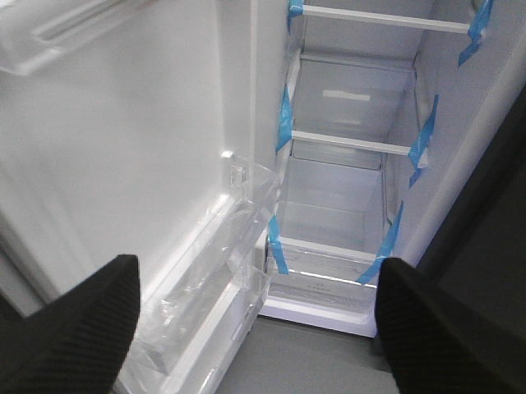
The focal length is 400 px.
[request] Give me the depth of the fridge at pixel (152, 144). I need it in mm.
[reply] About 339 millimeters
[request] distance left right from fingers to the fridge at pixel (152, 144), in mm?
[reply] Left: 89 millimeters
